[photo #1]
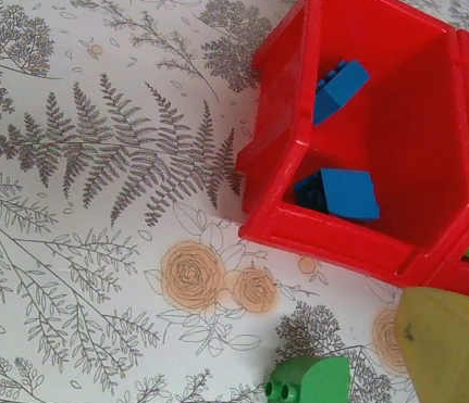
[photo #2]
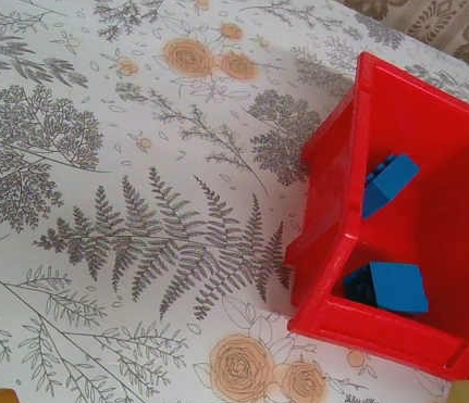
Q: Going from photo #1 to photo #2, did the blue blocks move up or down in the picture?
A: down
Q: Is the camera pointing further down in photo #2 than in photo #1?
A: no
